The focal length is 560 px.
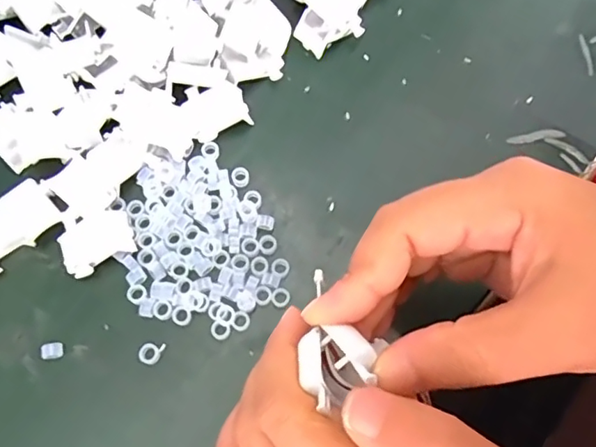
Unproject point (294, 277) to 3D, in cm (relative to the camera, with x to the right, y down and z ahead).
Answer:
(-0.2, 2.6, 26.7)

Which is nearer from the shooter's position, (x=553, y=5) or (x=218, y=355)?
(x=218, y=355)

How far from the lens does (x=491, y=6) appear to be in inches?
12.82

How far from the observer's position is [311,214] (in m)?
0.280

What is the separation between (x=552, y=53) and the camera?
0.316 metres

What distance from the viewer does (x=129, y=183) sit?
0.278m

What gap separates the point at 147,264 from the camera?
0.266m

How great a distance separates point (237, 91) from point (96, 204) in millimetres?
93

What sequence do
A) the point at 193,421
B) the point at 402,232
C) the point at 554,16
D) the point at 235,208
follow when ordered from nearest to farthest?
the point at 402,232 < the point at 193,421 < the point at 235,208 < the point at 554,16

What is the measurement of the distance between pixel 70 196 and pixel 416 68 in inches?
7.63

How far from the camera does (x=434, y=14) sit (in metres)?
0.321

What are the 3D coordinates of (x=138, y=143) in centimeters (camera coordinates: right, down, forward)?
(-8.0, -4.0, 27.9)

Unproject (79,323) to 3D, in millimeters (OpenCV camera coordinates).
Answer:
(-102, 47, 260)

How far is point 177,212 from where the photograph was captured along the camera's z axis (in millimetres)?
274

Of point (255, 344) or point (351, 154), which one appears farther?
point (351, 154)

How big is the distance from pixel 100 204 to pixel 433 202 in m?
0.166

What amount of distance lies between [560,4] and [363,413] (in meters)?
0.278

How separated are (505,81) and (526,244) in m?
0.163

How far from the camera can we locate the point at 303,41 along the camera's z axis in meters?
0.309

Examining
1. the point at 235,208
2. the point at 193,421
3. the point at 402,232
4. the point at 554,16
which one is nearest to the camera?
the point at 402,232

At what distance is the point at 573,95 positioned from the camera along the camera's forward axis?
305mm

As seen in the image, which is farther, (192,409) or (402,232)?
(192,409)

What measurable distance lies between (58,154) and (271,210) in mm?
111
